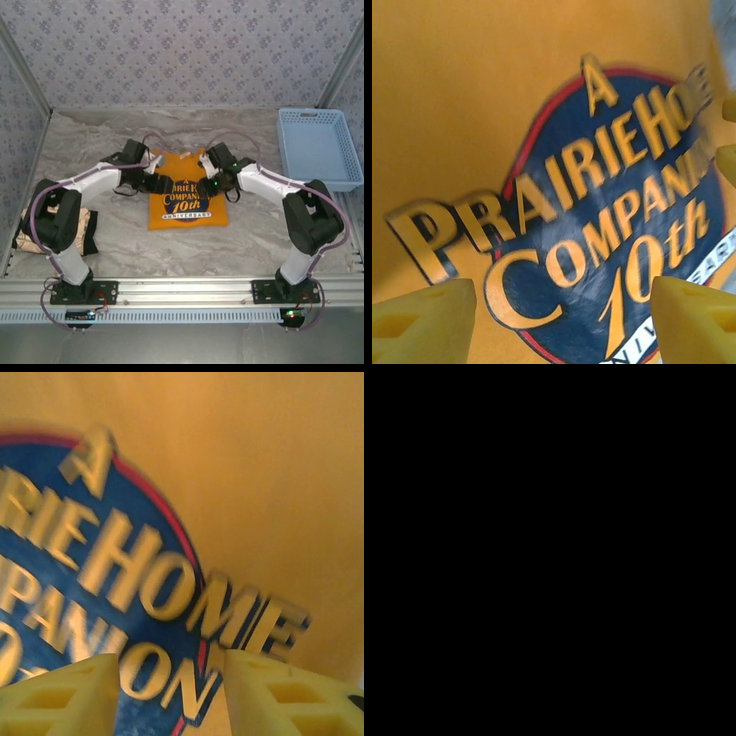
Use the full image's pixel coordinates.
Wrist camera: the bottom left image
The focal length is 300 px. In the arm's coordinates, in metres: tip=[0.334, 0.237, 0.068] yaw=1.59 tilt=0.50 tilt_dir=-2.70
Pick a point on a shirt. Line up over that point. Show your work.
Shirt: at (289, 471)
Where the gripper would land: (184, 644)
Error right in the image ≈ 0.040 m
Error up in the image ≈ 0.066 m
Image right, in the arm's axes = (cos(yaw), sin(yaw)) = (cos(1.59), sin(1.59)) = (-0.019, 1.000)
Image up, in the arm's axes = (-sin(yaw), cos(yaw)) = (-1.000, -0.019)
Move = error right × image right + error up × image up = 0.040 × (-0.019, 1.000) + 0.066 × (-1.000, -0.019) = (-0.067, 0.039) m
New position = tip + move = (0.334, 0.237) + (-0.067, 0.039) = (0.267, 0.276) m
Distance to move = √((-0.067)² + 0.039²) = 0.078 m
Lined up before moving (within 0.02 m)? 0.078 ≥ 0.02, so no
